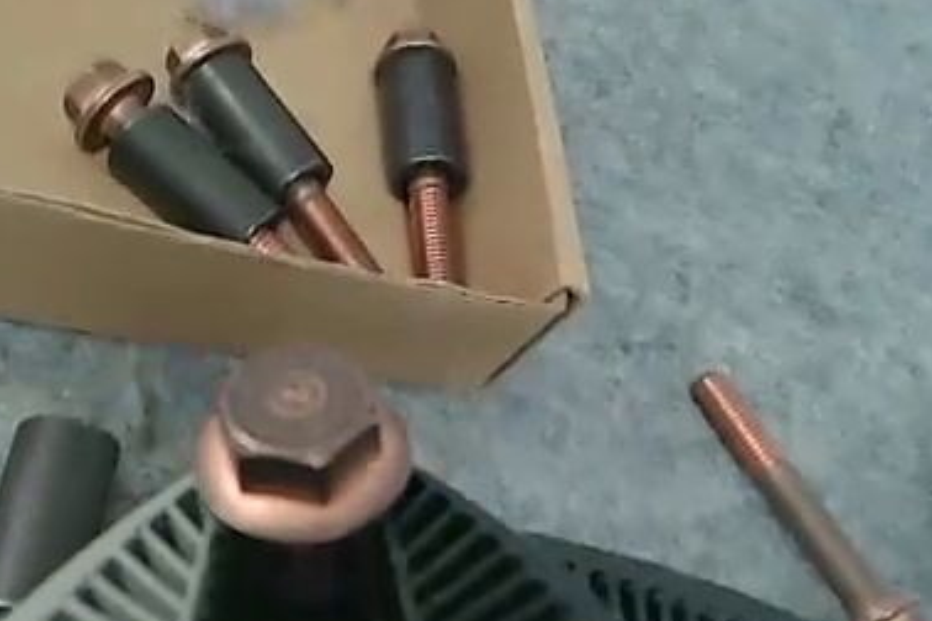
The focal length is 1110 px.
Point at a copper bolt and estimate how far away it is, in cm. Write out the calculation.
Pixel: (304, 444)
Endpoints: (218, 406), (395, 499)
Size in pixels = sqrt((395 - 218)^2 + (499 - 406)^2) = 200 px
Actual size: about 2.0 cm
Depth = focal length * actual size / size in pixels = 1110 * 2.0 / 200 = 11.1 cm
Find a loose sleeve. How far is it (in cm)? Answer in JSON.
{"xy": [43, 511], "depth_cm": 15.5}
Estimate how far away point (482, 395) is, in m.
0.213
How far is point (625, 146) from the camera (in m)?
0.257
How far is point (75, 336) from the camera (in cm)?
18.5
